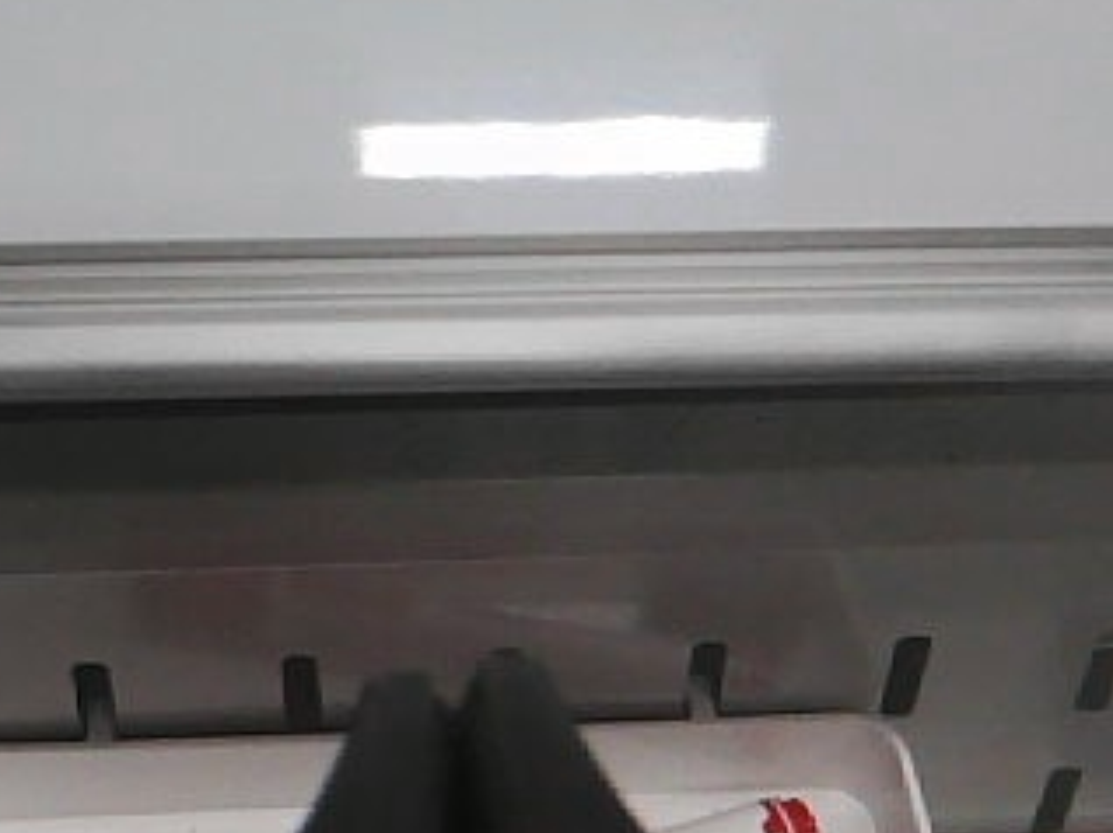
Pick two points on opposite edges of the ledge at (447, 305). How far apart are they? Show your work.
Physical size ~ 1.9 cm
Opposite edges: (446, 247), (449, 391)
Size in pixels = sqrt((449 - 446)**2 + (391 - 247)**2) = 144 px
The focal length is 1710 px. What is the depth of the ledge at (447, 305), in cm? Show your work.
Distance = focal length * physical size / size in pixels = 1710 * 1.9 / 144 = 22.6 cm
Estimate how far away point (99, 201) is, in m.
0.230
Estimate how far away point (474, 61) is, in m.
0.230
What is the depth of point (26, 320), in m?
0.229
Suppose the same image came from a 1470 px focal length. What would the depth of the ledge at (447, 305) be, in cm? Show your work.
Distance = focal length * physical size / size in pixels = 1470 * 1.9 / 144 = 19.4 cm
